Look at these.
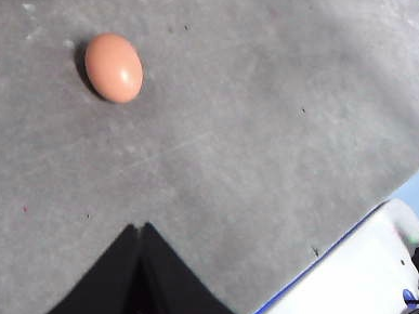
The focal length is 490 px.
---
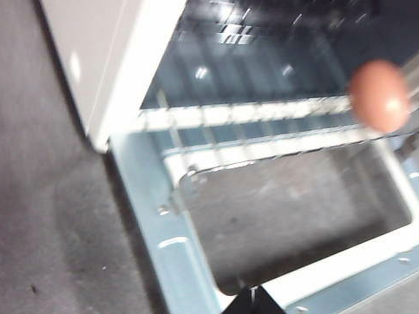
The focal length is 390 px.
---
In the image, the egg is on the right.
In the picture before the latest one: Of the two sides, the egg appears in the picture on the left.
